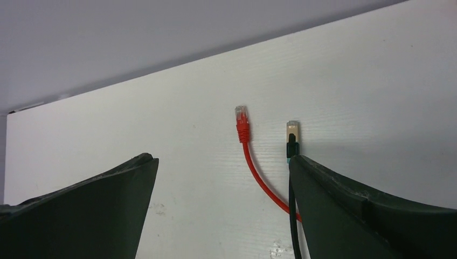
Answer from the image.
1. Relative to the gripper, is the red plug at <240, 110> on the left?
no
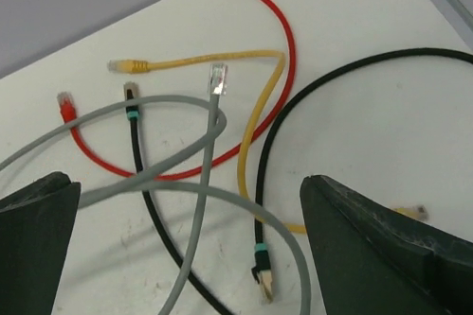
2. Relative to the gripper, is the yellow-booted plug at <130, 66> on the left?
yes
